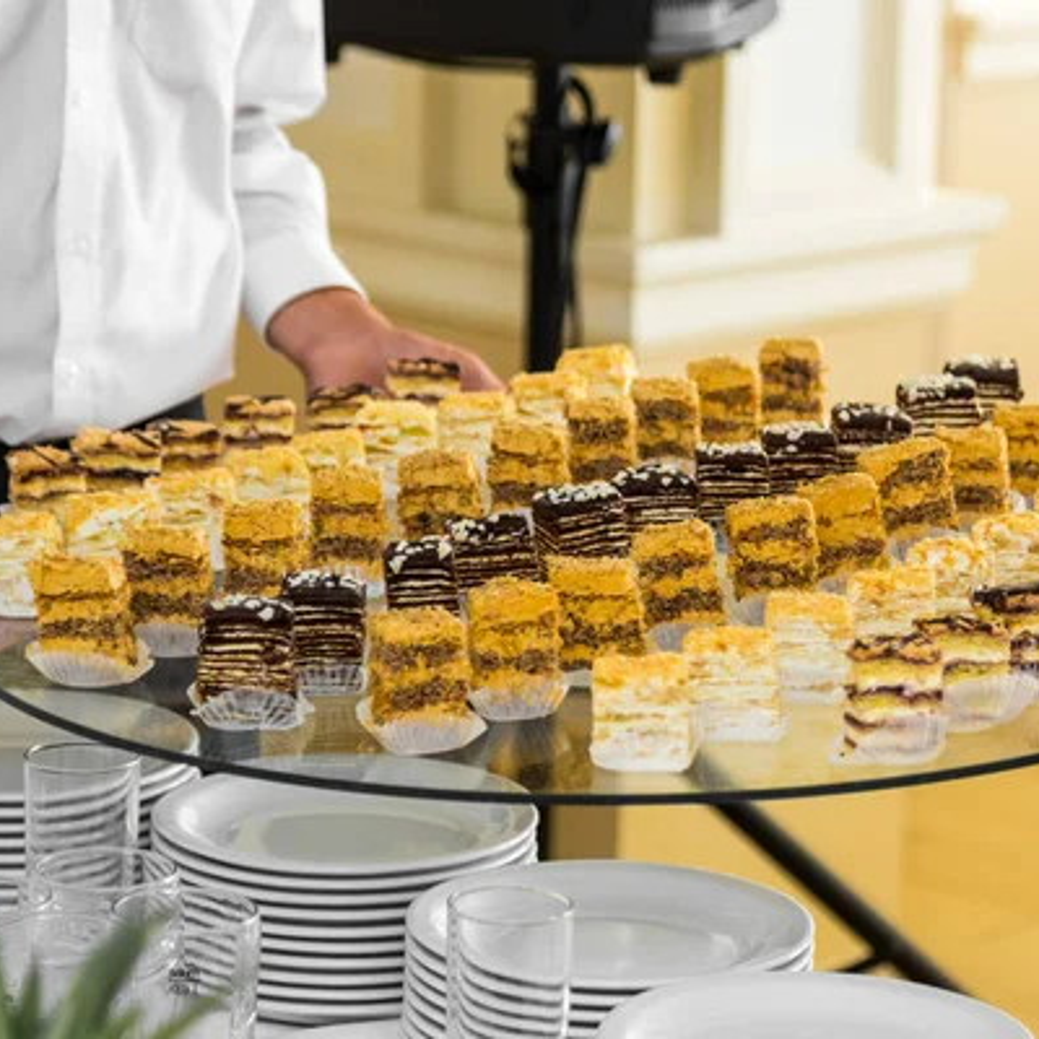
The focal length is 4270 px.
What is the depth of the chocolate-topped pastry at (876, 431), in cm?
319.4
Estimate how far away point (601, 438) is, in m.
3.18
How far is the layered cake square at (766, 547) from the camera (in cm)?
291.0
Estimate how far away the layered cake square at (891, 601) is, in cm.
279.5
